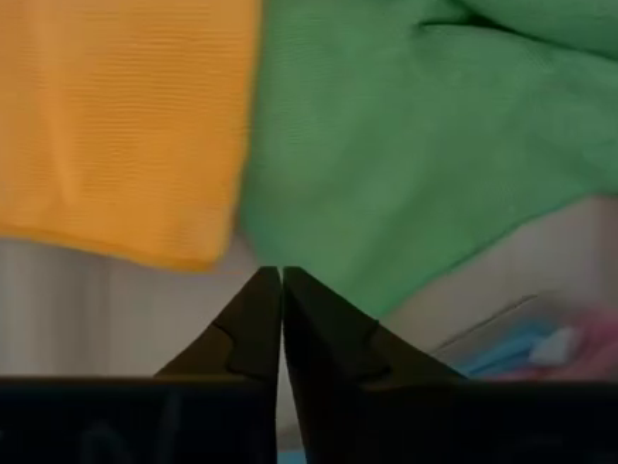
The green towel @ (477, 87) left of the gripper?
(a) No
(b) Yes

(a) No

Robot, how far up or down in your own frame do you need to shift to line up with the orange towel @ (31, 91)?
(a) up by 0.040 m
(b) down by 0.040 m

(a) up by 0.040 m

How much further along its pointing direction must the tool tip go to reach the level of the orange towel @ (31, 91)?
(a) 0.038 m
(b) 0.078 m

(b) 0.078 m

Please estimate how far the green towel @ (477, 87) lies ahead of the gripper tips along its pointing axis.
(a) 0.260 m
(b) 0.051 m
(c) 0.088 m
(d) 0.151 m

(c) 0.088 m

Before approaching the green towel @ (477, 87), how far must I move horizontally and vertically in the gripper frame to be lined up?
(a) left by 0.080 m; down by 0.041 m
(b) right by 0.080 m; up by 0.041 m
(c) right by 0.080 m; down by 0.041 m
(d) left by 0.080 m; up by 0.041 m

(b) right by 0.080 m; up by 0.041 m

